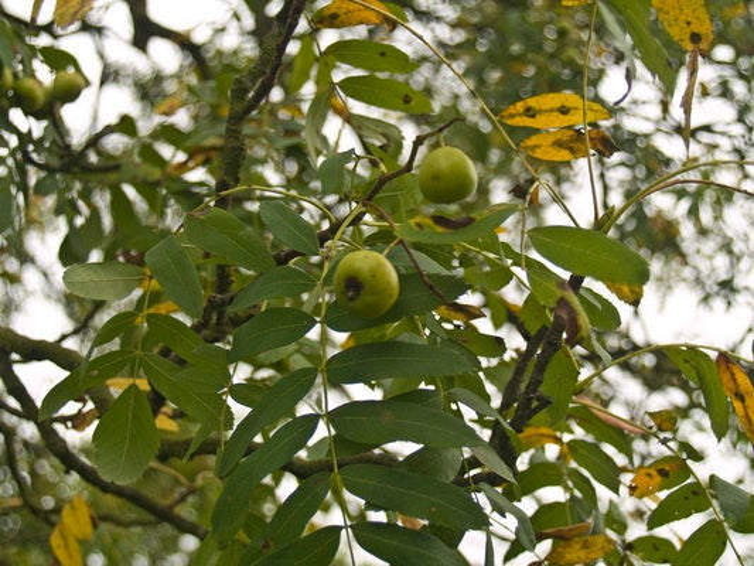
Need to know how long the green leaf at (x=401, y=425) is before moving on. A rough figure will do.
=> 2 inches
Taking depth into account, what's the distance between the green fruit at (x=365, y=283) and the yellow leaf at (x=552, y=111)? A rough figure will do.
=> 6 inches
How long is the yellow leaf at (x=552, y=111), measured along its longest visible side? A rough figure will do.
=> 2 inches
Exceeds 2 inches in width: the green fruit at (x=365, y=283)? Return a boolean.
=> false
Determine whether the green fruit at (x=365, y=283) or the yellow leaf at (x=552, y=111) is closer to the camera.
=> the green fruit
